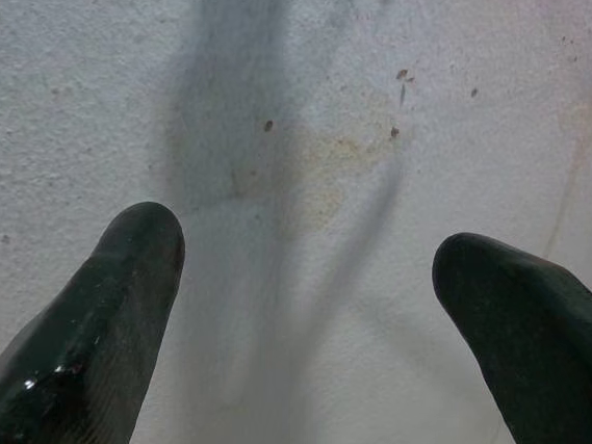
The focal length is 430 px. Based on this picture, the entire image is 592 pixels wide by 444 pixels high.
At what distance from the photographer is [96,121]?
5.03 inches

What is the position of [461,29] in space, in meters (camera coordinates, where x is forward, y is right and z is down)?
(0.186, 0.072, -0.084)

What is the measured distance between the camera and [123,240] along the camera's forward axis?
0.08 meters

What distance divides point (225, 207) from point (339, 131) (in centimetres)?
5.8

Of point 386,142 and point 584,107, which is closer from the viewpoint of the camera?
point 386,142

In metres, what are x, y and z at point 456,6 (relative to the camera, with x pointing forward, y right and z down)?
(0.178, 0.067, -0.091)

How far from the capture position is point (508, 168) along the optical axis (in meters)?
0.25

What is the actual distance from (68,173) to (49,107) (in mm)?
21

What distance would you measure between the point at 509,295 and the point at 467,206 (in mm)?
181

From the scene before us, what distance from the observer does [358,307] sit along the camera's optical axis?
0.24 m

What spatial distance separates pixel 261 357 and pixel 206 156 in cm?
11.7

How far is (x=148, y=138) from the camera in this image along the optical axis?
138 millimetres

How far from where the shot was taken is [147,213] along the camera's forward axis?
97mm

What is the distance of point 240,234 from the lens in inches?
6.94

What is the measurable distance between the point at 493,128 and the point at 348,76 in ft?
0.34

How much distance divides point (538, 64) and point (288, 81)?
5.87 inches

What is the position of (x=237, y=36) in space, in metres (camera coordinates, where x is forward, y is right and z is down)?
(0.138, -0.019, -0.061)

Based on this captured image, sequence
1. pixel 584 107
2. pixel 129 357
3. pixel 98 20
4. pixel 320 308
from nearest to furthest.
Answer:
pixel 129 357, pixel 98 20, pixel 320 308, pixel 584 107

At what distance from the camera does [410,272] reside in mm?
251

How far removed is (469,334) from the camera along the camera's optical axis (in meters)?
0.09

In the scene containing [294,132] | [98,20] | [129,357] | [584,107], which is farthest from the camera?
[584,107]

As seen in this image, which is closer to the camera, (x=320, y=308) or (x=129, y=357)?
(x=129, y=357)
